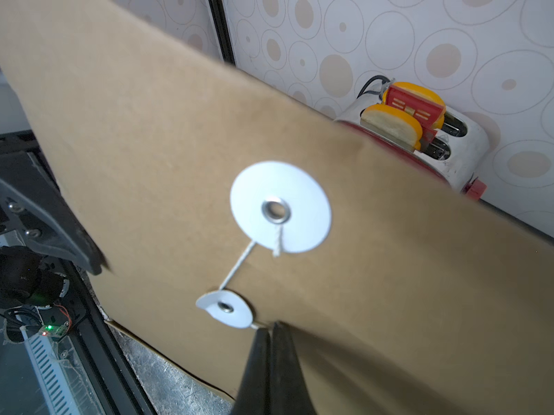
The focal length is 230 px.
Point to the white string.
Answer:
[236,267]

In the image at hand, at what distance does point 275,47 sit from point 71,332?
0.83 m

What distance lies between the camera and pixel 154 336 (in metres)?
0.19

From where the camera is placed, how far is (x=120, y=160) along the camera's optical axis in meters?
0.08

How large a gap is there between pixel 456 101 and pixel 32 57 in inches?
24.24

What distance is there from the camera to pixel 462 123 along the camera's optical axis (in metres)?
0.39

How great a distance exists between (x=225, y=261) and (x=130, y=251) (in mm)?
64

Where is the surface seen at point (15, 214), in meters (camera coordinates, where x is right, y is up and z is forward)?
(-0.158, -0.004, 0.137)

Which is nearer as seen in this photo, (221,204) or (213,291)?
(221,204)

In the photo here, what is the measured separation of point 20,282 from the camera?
1.286ft

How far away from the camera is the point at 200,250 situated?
0.286ft

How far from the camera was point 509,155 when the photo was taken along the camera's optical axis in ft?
1.54

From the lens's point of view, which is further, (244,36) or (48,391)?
(244,36)

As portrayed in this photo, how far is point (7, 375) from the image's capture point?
1.405ft

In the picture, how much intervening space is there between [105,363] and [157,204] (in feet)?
1.72

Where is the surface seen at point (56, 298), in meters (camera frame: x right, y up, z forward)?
(-0.453, -0.175, 0.469)

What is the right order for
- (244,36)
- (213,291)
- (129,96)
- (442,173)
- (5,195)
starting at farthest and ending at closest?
(244,36) > (442,173) > (5,195) > (213,291) > (129,96)

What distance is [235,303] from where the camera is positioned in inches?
3.72
